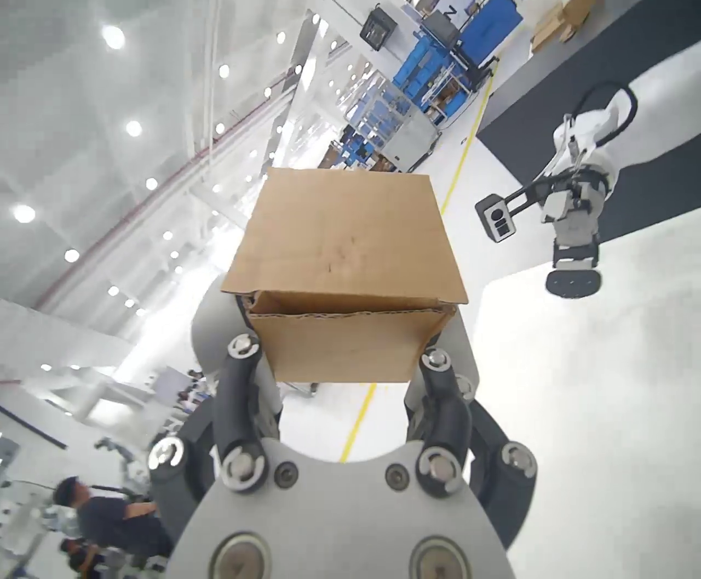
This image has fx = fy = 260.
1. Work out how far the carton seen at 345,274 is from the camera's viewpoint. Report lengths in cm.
approximately 9.4 centimetres
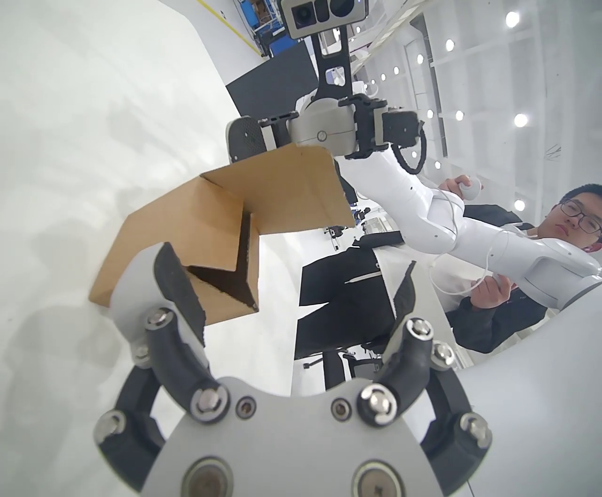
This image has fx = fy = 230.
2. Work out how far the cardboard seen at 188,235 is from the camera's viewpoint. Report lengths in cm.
approximately 13.2 centimetres
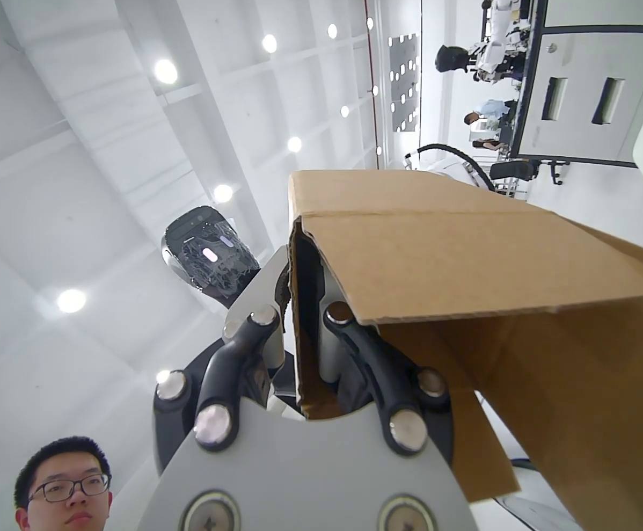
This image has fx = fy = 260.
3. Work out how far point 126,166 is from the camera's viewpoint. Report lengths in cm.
approximately 275.2 centimetres
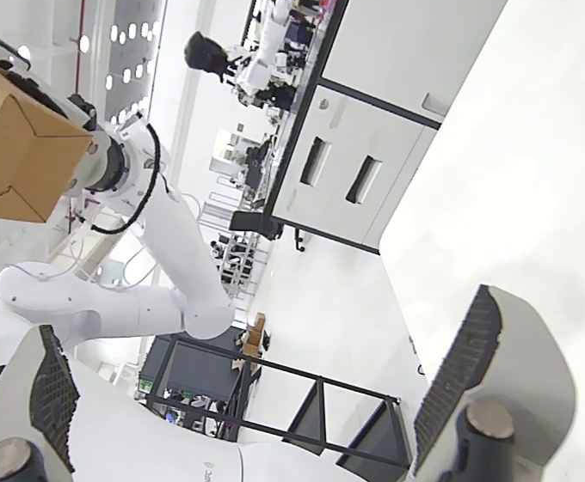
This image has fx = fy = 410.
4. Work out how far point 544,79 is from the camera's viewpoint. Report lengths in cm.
approximately 50.9 centimetres
